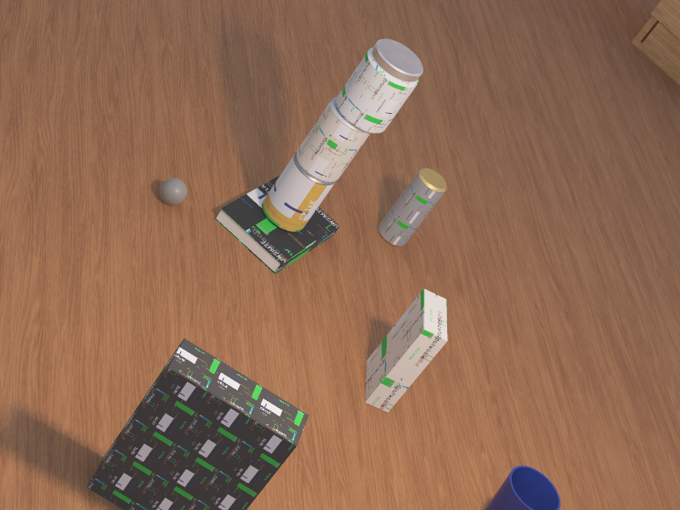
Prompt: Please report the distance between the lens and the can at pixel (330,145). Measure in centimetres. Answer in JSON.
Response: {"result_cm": 214}

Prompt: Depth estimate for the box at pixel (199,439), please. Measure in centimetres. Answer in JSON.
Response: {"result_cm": 164}

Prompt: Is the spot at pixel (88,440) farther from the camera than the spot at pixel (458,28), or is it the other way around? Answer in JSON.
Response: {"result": "spot at pixel (458,28)"}

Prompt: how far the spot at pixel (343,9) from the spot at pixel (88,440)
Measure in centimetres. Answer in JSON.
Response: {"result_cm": 138}

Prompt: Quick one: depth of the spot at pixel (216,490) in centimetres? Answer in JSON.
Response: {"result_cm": 168}

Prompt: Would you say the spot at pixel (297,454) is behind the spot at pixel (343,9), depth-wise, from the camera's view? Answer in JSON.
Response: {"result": false}

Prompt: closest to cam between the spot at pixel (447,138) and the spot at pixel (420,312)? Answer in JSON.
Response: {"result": "spot at pixel (420,312)"}

